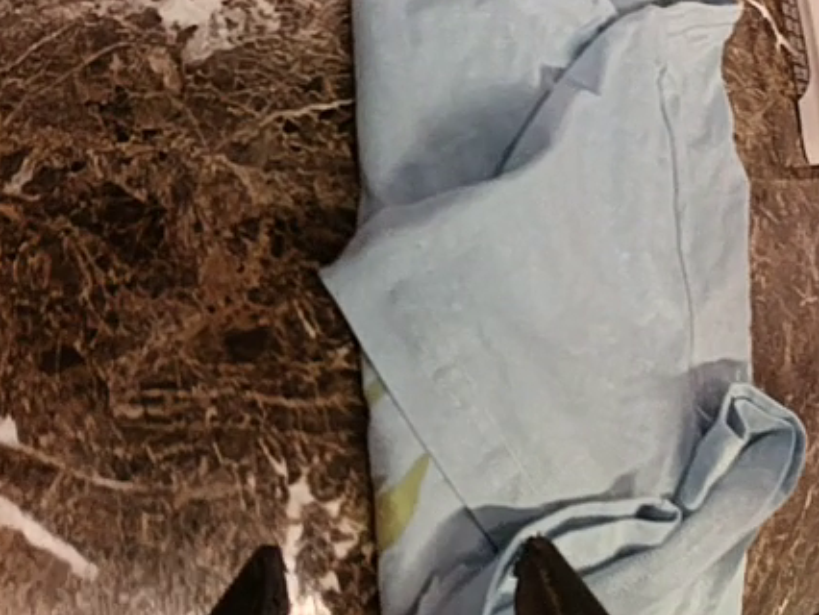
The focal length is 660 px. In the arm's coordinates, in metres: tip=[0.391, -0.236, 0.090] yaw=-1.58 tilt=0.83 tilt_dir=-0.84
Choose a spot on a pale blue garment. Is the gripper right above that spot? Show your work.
Pale blue garment: pixel (541, 277)
Going straight down, the gripper lands at: (212, 470)
Offset right in the picture: about 0.100 m
Offset up in the picture: about 0.047 m
Picture right, in the arm's axes = (cos(yaw), sin(yaw)) = (cos(-1.58), sin(-1.58)) = (-0.009, -1.000)
Picture up, in the arm's axes = (-sin(yaw), cos(yaw)) = (1.000, -0.009)
Move = offset right * picture right + offset up * picture up = 0.100 * (-0.009, -1.000) + 0.047 * (1.000, -0.009) = (0.046, -0.100) m
New position = tip + move = (0.391, -0.236) + (0.046, -0.100) = (0.437, -0.336) m
Distance to move = sqrt(0.046^2 + (-0.100)^2) = 0.110 m
Lined up (within 0.02 m)? 0.110 >= 0.02, so no
